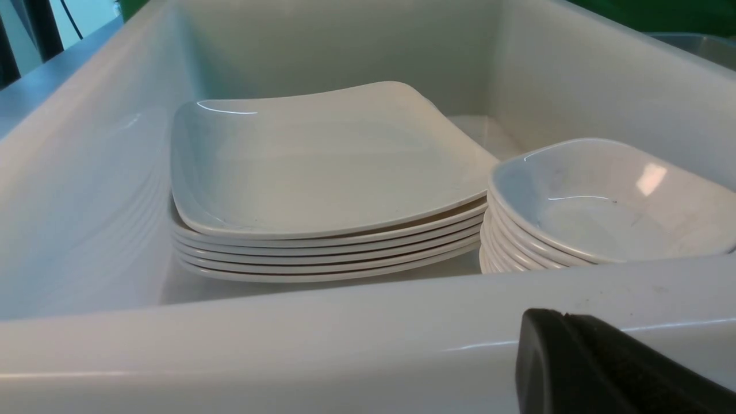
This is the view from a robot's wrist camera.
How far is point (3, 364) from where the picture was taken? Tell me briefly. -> The range from the camera to point (3, 364) is 124mm.
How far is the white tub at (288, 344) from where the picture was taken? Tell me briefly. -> The range from the camera to the white tub at (288, 344) is 129mm.
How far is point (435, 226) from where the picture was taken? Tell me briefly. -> The range from the camera to point (435, 226) is 337mm.
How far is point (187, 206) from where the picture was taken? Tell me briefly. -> The range from the camera to point (187, 206) is 326mm.
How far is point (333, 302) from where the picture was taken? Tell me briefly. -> The range from the camera to point (333, 302) is 141mm.
